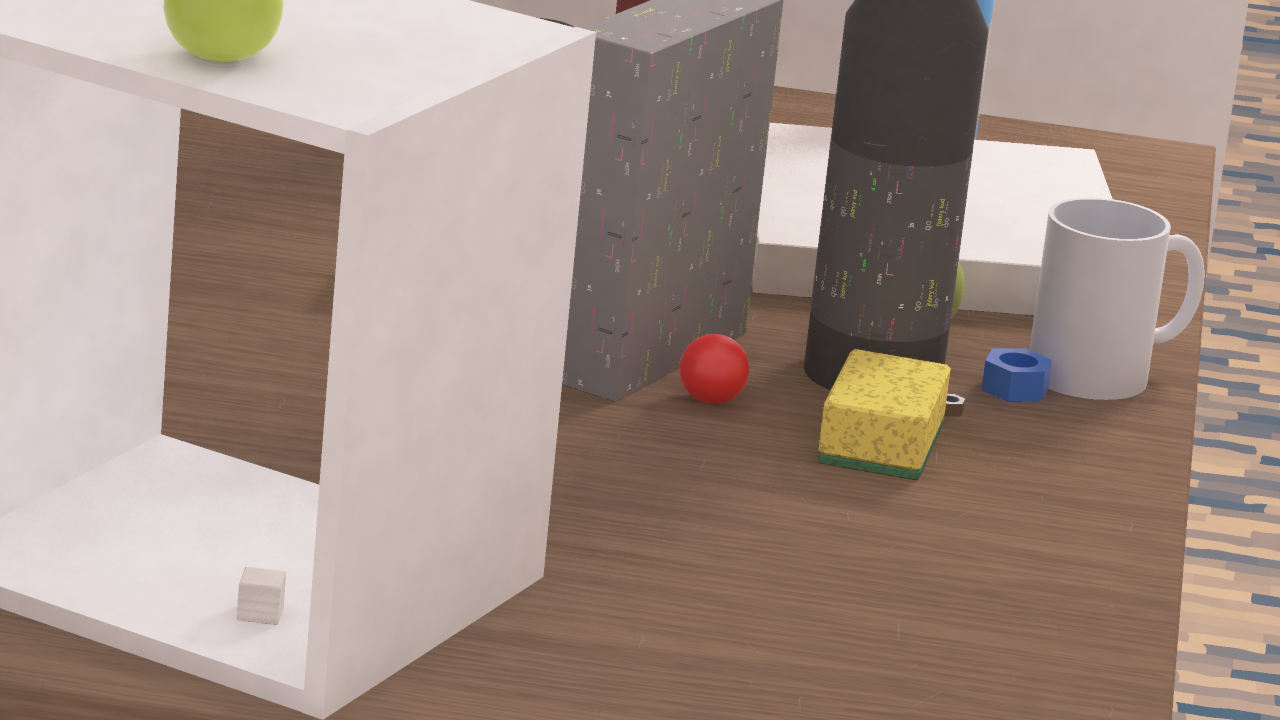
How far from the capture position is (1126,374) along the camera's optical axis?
280.0cm

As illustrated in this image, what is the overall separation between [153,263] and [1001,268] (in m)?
0.646

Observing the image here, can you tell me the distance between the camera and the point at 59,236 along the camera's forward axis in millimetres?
2426

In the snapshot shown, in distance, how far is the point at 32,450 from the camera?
2.458m

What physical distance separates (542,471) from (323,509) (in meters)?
0.220

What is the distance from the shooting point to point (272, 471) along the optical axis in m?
2.541

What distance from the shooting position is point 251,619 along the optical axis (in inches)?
92.63

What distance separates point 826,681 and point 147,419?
443 millimetres

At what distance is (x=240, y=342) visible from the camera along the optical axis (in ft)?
9.027

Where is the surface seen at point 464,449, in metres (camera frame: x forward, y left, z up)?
(2.347, 0.092, -0.047)

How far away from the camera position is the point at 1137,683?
2419 mm

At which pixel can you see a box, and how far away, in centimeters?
(669, 186), 270.3 centimeters

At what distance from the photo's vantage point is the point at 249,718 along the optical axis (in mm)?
2278

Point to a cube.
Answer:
[261, 595]

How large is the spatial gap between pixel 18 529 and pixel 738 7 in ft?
1.935

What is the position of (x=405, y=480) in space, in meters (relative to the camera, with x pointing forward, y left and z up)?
(2.296, 0.121, -0.062)

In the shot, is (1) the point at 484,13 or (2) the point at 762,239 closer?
(1) the point at 484,13

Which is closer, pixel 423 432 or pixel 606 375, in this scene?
pixel 423 432
